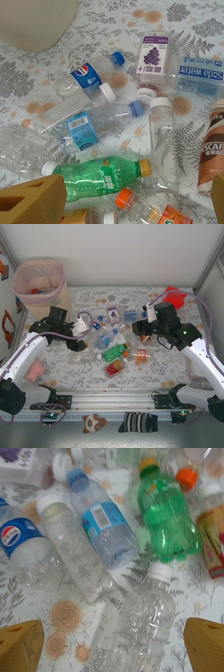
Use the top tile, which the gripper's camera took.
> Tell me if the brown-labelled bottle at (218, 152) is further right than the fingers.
Yep.
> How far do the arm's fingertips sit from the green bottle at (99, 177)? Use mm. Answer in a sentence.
The gap between the jaw tips and the green bottle at (99, 177) is about 237 mm.
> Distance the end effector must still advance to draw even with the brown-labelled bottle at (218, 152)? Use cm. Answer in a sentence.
Depth-wise, along the approach, the brown-labelled bottle at (218, 152) lies in front of the fingers by 16.6 cm.
